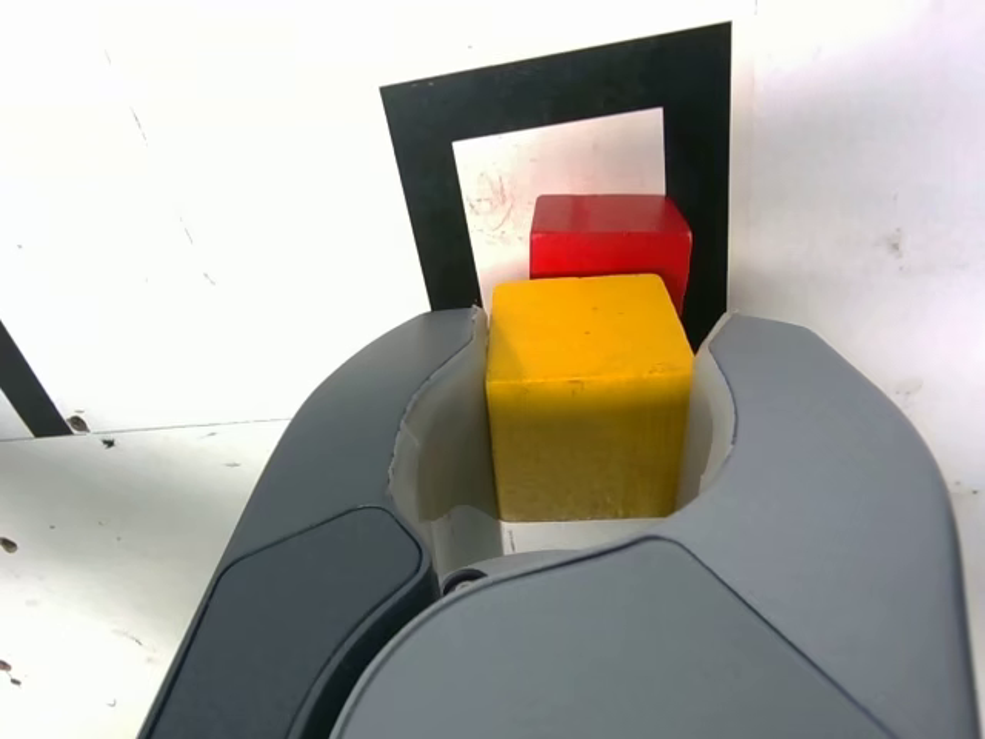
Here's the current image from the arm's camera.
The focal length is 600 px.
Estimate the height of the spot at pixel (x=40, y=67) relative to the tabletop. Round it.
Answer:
0cm.
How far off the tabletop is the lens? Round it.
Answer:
19cm.
